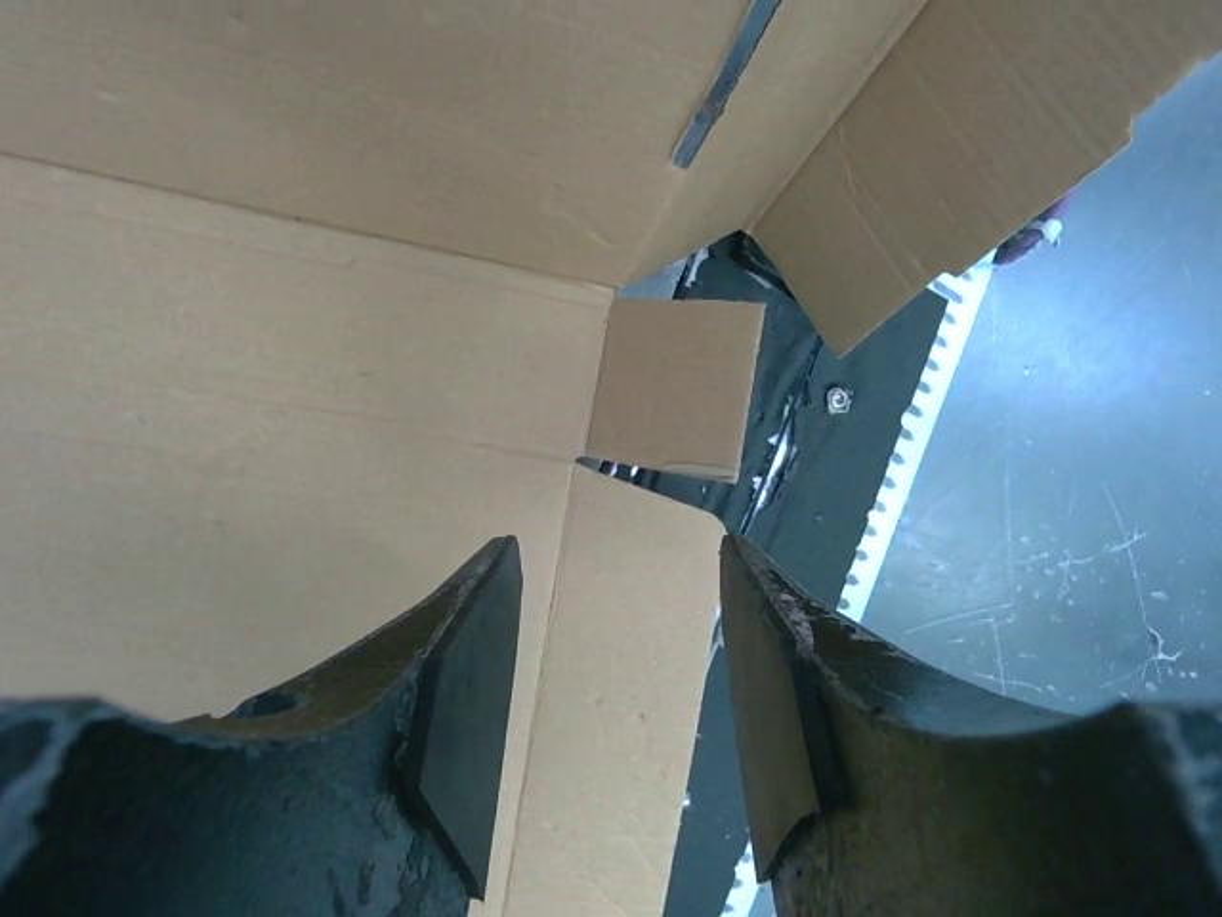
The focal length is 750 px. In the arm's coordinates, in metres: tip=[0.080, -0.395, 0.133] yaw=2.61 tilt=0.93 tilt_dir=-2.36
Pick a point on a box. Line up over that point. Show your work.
Box: at (319, 239)
Going straight down, the gripper lands at: (504, 514)
Gap right in the image ≈ -0.060 m
Gap up in the image ≈ 0.090 m
Image right, in the arm's axes = (cos(yaw), sin(yaw)) = (cos(2.61), sin(2.61)) = (-0.862, 0.507)
Image up, in the arm's axes = (-sin(yaw), cos(yaw)) = (-0.507, -0.862)
Move = gap right × image right + gap up × image up = -0.060 × (-0.862, 0.507) + 0.090 × (-0.507, -0.862) = (0.006, -0.108) m
New position = tip + move = (0.080, -0.395) + (0.006, -0.108) = (0.086, -0.503) m
Distance to move = √(0.006² + (-0.108)²) = 0.108 m
Lined up already (within 0.02 m)? 0.108 ≥ 0.02, so no
